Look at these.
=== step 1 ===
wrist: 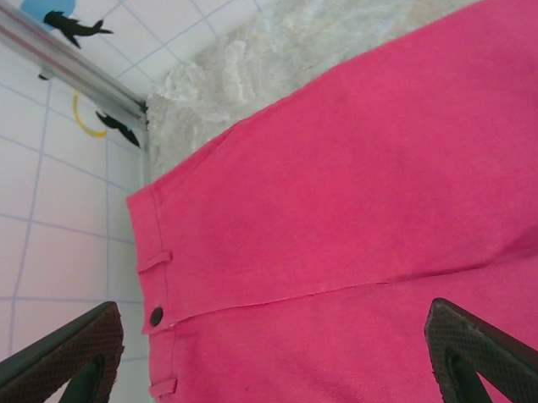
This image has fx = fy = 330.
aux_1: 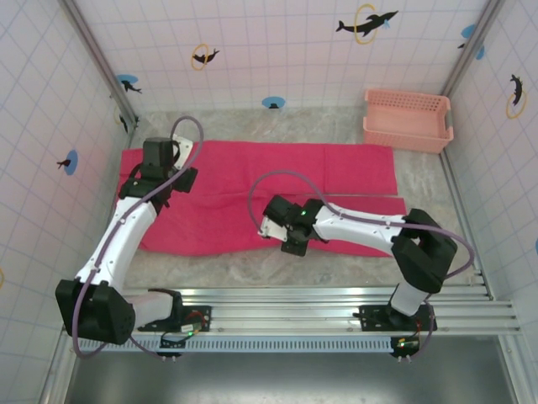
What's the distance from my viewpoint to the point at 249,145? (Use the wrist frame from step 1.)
~39.8 centimeters
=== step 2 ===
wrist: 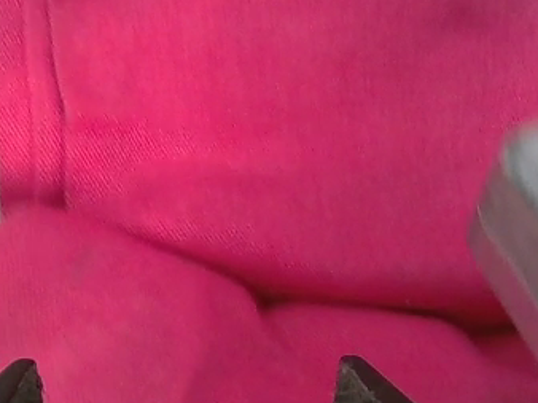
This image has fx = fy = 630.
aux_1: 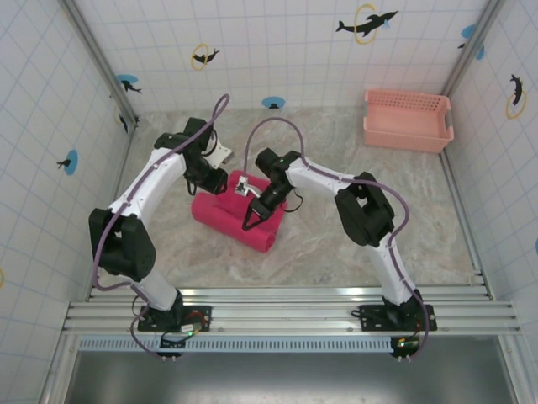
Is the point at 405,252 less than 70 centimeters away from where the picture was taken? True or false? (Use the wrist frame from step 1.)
true
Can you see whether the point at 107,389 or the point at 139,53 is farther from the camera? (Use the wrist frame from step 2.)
the point at 139,53
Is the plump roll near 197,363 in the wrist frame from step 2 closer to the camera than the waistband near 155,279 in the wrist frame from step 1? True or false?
true
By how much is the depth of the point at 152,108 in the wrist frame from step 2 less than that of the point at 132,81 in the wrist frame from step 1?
32.6 centimeters
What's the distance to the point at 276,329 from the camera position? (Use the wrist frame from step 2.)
~20.7 centimeters
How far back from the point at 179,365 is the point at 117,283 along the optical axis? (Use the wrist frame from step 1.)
~6.9 centimeters
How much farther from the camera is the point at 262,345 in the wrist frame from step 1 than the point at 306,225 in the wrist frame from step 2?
10.2 centimeters
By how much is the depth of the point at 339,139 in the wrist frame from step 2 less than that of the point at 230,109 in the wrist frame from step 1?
22.0 centimeters
